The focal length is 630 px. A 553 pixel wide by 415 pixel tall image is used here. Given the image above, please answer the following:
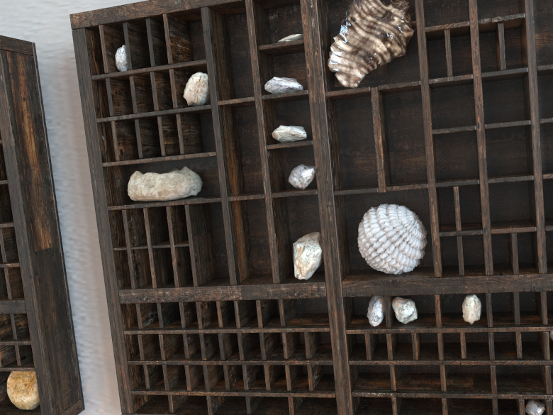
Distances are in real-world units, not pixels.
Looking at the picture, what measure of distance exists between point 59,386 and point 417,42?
507mm

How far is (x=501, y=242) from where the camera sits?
568 mm

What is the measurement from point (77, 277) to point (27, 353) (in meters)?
0.10

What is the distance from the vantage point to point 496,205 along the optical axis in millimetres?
566

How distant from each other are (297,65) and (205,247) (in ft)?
0.65

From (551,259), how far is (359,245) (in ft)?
0.56

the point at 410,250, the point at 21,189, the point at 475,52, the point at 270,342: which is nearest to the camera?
the point at 475,52

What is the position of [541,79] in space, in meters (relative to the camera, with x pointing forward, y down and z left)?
(0.54, -0.11, -0.23)

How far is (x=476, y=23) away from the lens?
507 mm

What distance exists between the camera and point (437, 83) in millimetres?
521

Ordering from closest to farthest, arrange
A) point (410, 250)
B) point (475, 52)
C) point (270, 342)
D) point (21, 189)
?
point (475, 52) < point (410, 250) < point (270, 342) < point (21, 189)

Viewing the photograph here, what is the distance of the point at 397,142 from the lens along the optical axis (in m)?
0.59

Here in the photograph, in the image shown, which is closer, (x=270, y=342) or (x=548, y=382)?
(x=548, y=382)

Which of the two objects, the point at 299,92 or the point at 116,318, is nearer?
the point at 299,92

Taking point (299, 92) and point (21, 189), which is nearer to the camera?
point (299, 92)

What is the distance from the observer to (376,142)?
540mm

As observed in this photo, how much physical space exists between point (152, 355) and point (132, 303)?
0.06m

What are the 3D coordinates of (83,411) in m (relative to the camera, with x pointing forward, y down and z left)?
(0.72, 0.24, 0.22)

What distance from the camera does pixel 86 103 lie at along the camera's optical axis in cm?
61

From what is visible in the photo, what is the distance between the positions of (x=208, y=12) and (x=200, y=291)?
0.26m

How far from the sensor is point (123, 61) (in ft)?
1.98

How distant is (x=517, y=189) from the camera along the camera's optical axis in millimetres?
560

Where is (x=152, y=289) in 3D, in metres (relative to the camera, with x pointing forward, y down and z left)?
(0.61, 0.08, 0.12)
